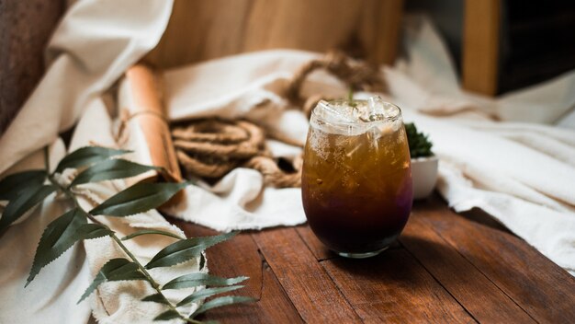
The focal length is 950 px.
Prompt: Compute the norm of the vector from the small white bowl near <423, 176> to the stemless wine glass near <356, 176>. [mm] Number only.
Response: 135

Prompt: Find the distance between the ice cube near <334, 111> and the surface at <149, 250>. [mm] Number only.
Response: 186

Prompt: If I'm looking through this camera, how far away is the stemless wine glass near <356, 176>, in mm? Number only.
Response: 718

Prompt: Which is closer to the camera if you compare the surface at <279, 5> and the small white bowl near <423, 176>?
Response: small white bowl near <423, 176>

Prompt: what depth is the ice cube near <334, 111> at
[mm] Number only.
Response: 728

Prompt: How far back from the lens is the surface at <149, 250>, in mm? Number only.
Response: 763

Prompt: Is the surface at <330, 67> more in the foreground than the surface at <428, 159>?
Response: no

Prompt: Now find how far the surface at <330, 67> is from the surface at <428, 159>. [mm] Number only.
Response: 208

